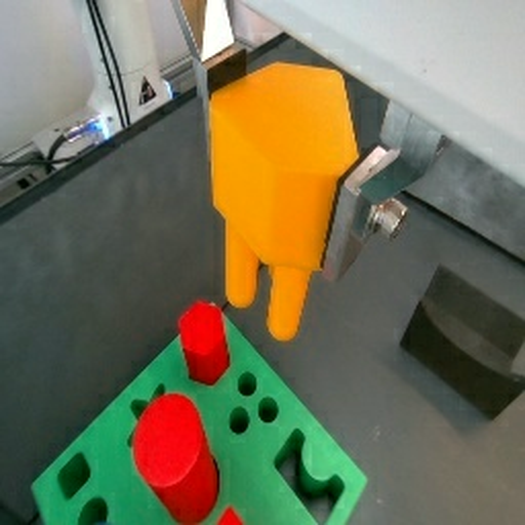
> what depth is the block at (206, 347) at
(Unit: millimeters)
320 millimeters
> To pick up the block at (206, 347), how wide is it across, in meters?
0.041 meters
